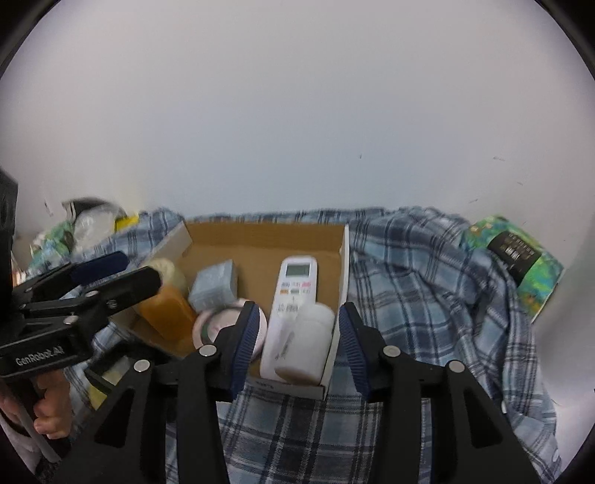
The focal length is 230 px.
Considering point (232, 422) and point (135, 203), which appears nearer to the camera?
point (232, 422)

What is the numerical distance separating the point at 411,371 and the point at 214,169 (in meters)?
0.384

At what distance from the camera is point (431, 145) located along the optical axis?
27.1 centimetres

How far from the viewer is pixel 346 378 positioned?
15.9cm

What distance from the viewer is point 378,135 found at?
0.923 ft

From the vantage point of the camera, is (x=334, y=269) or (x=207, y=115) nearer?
(x=334, y=269)

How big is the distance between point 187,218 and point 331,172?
0.962ft

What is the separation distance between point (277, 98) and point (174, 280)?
0.885 ft

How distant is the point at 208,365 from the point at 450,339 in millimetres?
200

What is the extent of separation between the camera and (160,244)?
27.2 centimetres

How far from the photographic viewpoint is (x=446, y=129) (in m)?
0.248

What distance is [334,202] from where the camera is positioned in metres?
0.360

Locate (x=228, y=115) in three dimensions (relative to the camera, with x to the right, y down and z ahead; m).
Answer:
(-0.103, -0.202, 0.293)

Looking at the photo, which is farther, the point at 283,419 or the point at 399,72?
the point at 399,72

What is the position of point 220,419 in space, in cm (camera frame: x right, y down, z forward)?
(-6.0, 13.5, 13.7)

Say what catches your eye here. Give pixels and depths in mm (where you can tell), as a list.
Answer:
- orange bottle (167, 312): 174 mm
- white remote (293, 286): 224 mm
- plaid cloth (427, 298): 205 mm
- white bottle (305, 342): 144 mm
- green patterned packet (517, 260)
- pink round tin (211, 324): 195 mm

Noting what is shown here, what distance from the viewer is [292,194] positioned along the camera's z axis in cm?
36.3

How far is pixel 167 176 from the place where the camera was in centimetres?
37.2
